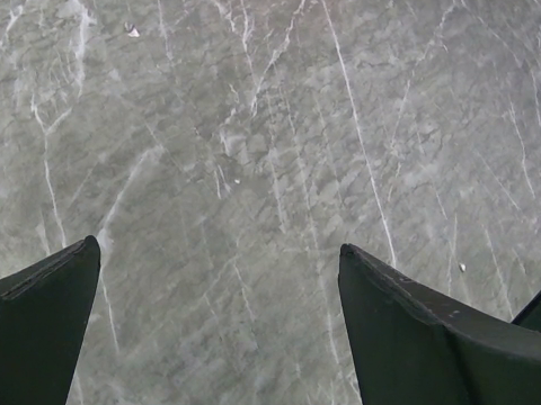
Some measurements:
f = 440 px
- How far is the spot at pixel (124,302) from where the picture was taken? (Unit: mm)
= 313
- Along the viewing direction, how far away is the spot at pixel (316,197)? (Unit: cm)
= 40.4
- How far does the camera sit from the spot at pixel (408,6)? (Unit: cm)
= 53.1
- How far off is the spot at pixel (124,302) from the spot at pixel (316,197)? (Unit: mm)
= 189
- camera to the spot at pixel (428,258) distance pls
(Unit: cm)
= 43.7
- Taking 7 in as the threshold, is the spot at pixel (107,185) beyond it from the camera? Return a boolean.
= True
